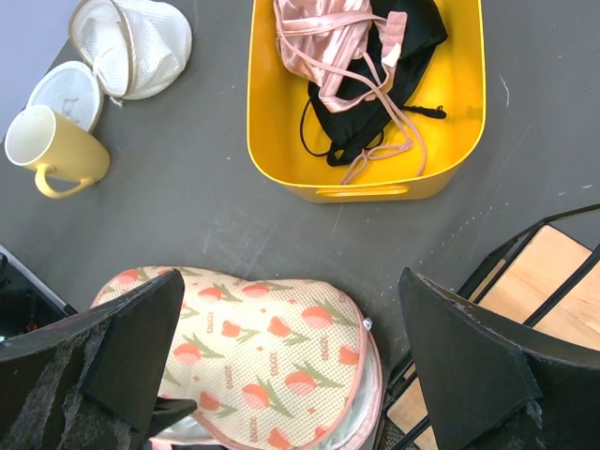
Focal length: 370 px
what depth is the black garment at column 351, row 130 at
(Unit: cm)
41.5
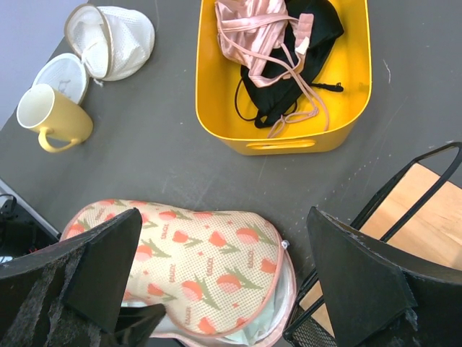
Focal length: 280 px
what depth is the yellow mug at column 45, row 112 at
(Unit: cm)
50.1
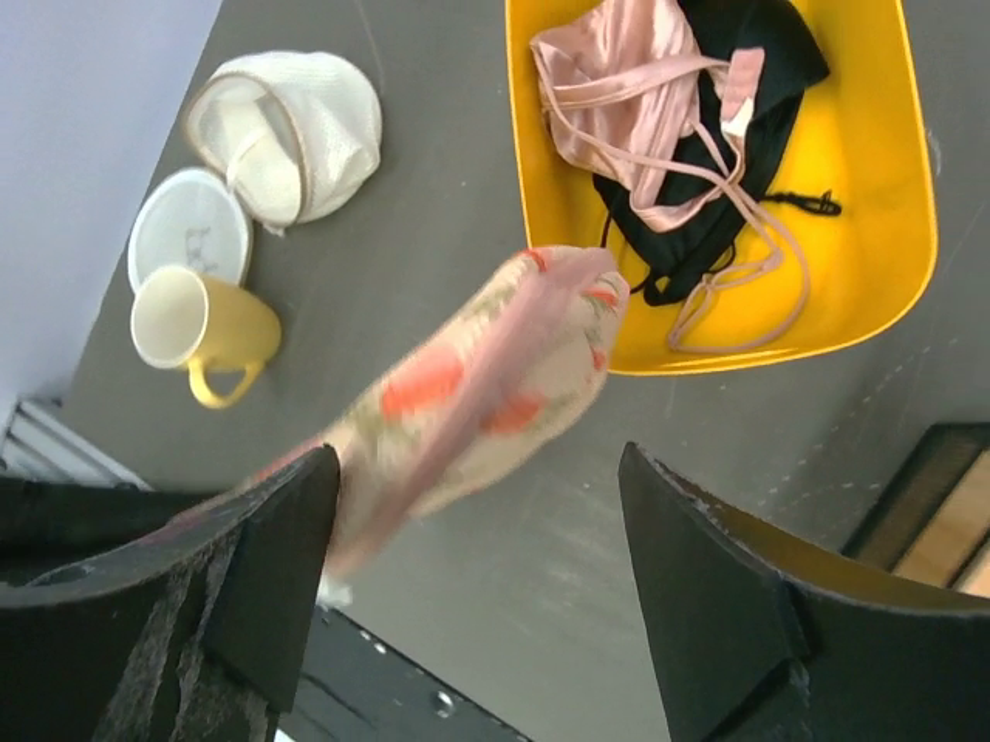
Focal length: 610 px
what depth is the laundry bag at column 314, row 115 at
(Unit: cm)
47.6
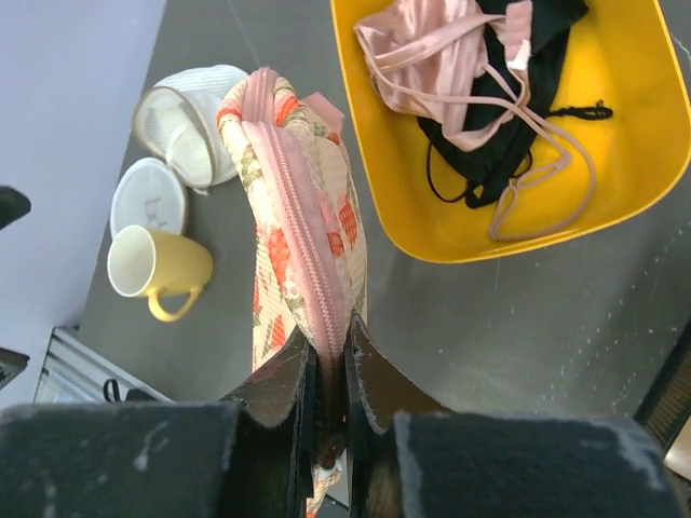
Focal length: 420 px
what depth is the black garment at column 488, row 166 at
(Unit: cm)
38.5
